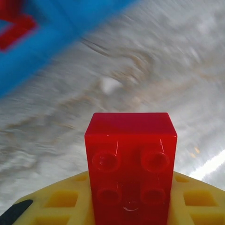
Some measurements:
Q: Please report the distance between the lens and pixel (199, 74). Answer in millimeters. Reply in plain English.
A: Estimated at 204 millimeters.
Q: How far is it from pixel (48, 29) over to the red four-stud brick at (130, 164) (millimeters)? Reply in plain English.
A: That's roughly 145 millimeters.
Q: What depth does the camera see pixel (192, 84) at (millimeters)? Reply in plain English.
A: 205 millimeters, roughly.
Q: Checking: how far is the red four-stud brick at (130, 164) from my camera right now (millimeters)? Reply in plain English.
A: Roughly 65 millimeters from the viewpoint.
Q: What's the distance to pixel (96, 55) from the camera position (millimeters)? Reply in plain English.
A: Depth: 217 millimeters.
Q: What's the depth of pixel (203, 79) in this frame (millimeters)? Reply in plain English.
A: I'd estimate 204 millimeters.
Q: What's the depth of pixel (48, 29) in this frame (millimeters)? Reply in plain English.
A: Around 161 millimeters.
